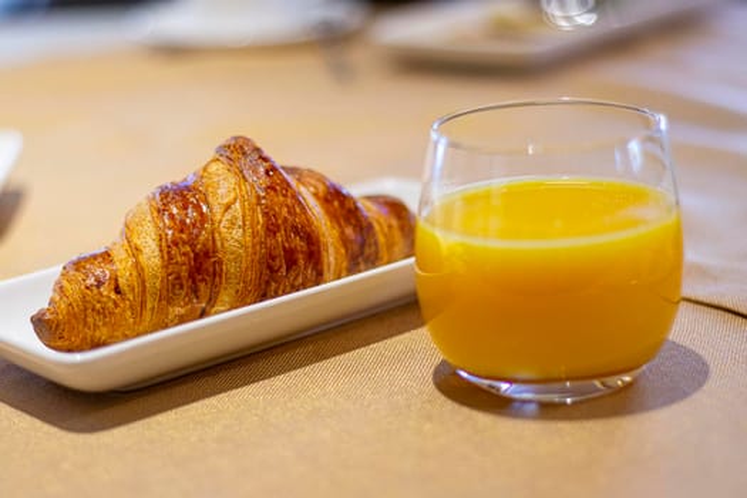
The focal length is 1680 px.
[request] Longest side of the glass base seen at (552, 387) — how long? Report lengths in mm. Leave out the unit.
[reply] 55
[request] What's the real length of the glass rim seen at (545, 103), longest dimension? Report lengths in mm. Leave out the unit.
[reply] 72
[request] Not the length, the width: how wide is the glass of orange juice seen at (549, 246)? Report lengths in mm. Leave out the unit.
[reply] 81
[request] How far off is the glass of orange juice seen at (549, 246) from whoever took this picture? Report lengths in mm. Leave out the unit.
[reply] 503
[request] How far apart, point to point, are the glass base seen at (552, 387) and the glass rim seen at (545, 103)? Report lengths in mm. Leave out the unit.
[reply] 92
